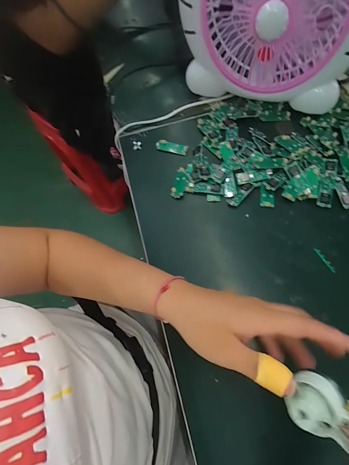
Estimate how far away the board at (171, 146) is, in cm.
39.2
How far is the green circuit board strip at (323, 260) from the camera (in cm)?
31.1
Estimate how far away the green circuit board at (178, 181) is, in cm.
36.0
